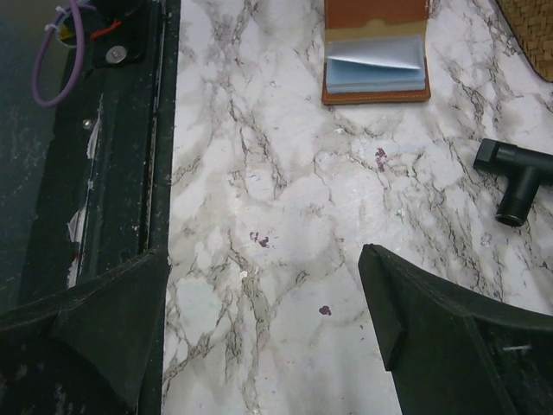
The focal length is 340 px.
Which is closer: the point at (x=181, y=367), the point at (x=261, y=176)? Answer in a sentence.
Answer:
The point at (x=181, y=367) is in front.
The point at (x=493, y=81) to the point at (x=478, y=213), how far? In cm, please. Tell me briefly.
Answer:
Roughly 13.9 cm in a straight line.
I want the depth gap: how far behind the point at (x=348, y=202) is the point at (x=168, y=155)? In cm, please. Tell me briefly.
Answer:
Around 6.0 cm deeper.
Estimate the camera's range to the point at (x=476, y=310). In cm, please. Tell me briefly.
Answer:
7.6 cm or so.
What distance separates the point at (x=168, y=155) from the point at (x=261, y=176)? In cm, please. Tell me briefly.
Answer:
Roughly 11.0 cm in a straight line.
Who's farther from the camera here, the point at (x=493, y=81) or the point at (x=478, y=213)? Answer in a sentence.
Answer:
The point at (x=493, y=81) is farther.
How far is the point at (x=348, y=202) to the point at (x=181, y=367)? In cm, please. Answer in a sentence.
Answer:
I'd say 19.9 cm.
